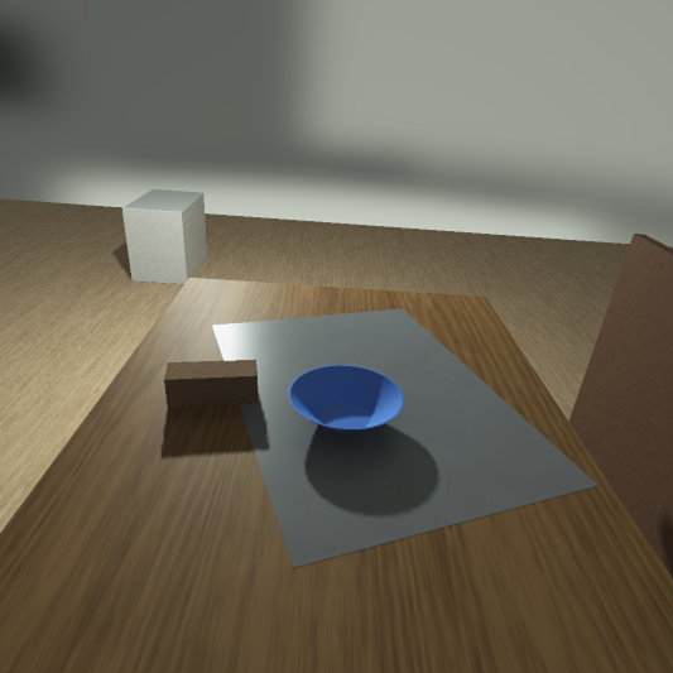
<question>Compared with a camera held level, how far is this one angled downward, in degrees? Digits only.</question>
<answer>27</answer>
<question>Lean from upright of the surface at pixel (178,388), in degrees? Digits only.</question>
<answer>0</answer>
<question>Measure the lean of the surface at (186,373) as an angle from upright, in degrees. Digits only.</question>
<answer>88</answer>
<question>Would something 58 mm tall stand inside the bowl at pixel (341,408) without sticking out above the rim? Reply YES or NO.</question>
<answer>NO</answer>
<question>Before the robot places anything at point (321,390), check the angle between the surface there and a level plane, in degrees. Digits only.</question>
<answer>41</answer>
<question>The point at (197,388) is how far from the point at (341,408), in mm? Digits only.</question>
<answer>161</answer>
